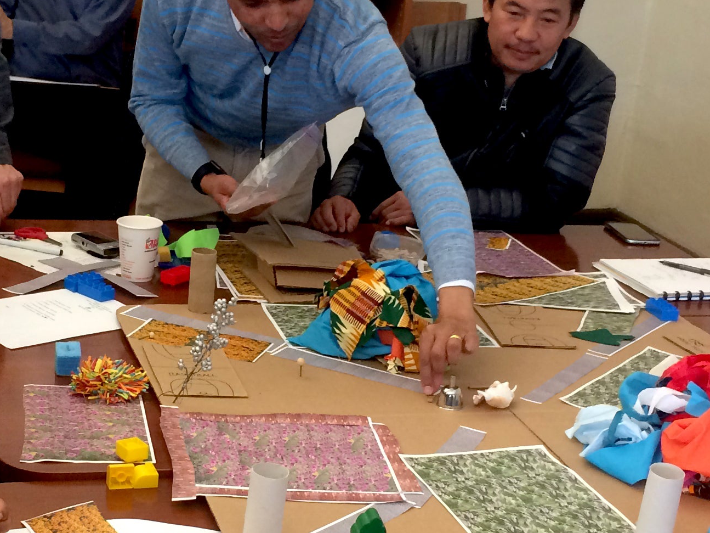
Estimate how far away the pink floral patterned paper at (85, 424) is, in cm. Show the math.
Endpoints: (24, 423), (148, 426)
True size ≈ 15.9 cm
Apparent size = √((148 − 24)² + (426 − 423)²) = 124 px
Focal length ≈ 1320 px
Depth = focal length × true size / apparent size = 1320 × 15.9 / 124 = 169.3 cm
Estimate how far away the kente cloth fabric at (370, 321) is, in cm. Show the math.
Endpoints: (290, 342), (436, 295)
True size ≈ 23.1 cm
Apparent size = √((436 − 290)² + (342 − 295)²) = 153 px
Depth = focal length × true size / apparent size = 1320 × 23.1 / 153 = 199.3 cm
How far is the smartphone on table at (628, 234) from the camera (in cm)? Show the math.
Endpoints: (606, 232), (658, 236)
True size ≈ 11.0 cm
Apparent size = √((658 − 606)² + (236 − 232)²) = 52 px
Depth = focal length × true size / apparent size = 1320 × 11.0 / 52 = 279.2 cm
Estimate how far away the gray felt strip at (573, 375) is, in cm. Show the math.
Endpoints: (530, 402), (609, 347)
True size ≈ 14.3 cm
Apparent size = √((609 − 530)² + (402 − 347)²) = 96 px
Depth = focal length × true size / apparent size = 1320 × 14.3 / 96 = 196.6 cm
